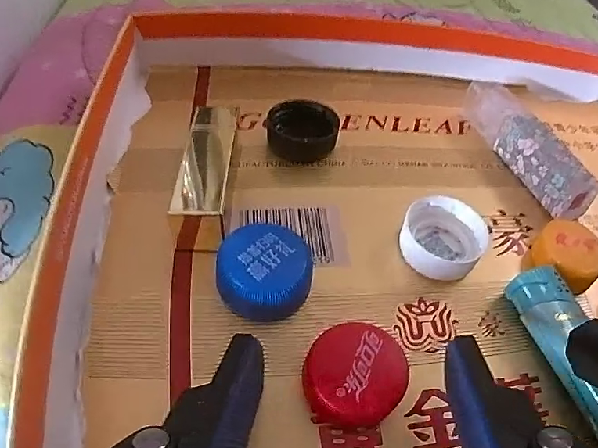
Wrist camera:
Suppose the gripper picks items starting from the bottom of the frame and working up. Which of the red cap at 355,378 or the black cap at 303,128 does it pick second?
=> the black cap
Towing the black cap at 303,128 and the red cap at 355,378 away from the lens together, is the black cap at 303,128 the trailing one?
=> no
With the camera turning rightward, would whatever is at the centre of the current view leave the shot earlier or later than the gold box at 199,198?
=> later
